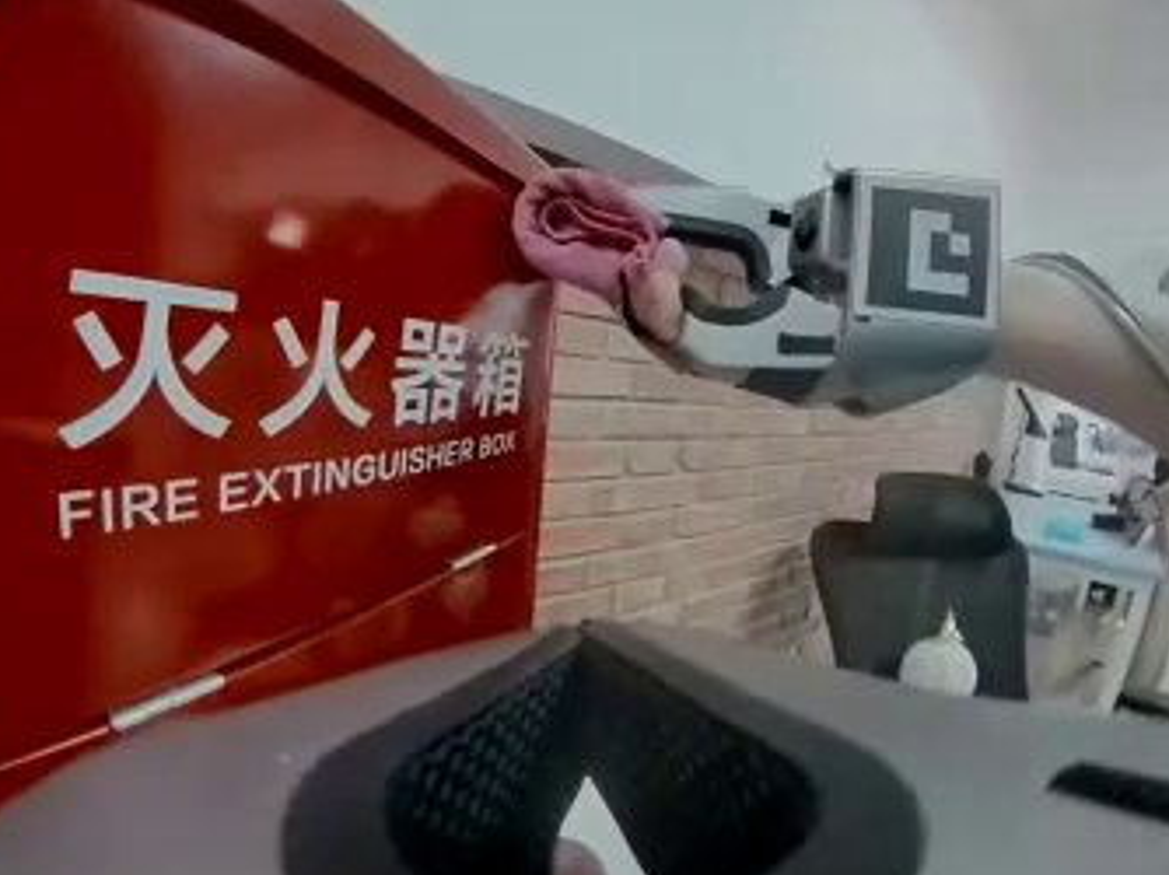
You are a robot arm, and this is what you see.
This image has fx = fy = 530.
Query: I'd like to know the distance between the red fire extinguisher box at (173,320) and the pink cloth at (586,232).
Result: Approximately 17.4 cm.
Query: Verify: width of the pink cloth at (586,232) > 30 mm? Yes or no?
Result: Yes.
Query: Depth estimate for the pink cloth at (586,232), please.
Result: Approximately 24.4 cm.
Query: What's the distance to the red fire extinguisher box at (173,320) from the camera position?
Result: Approximately 12.0 cm.
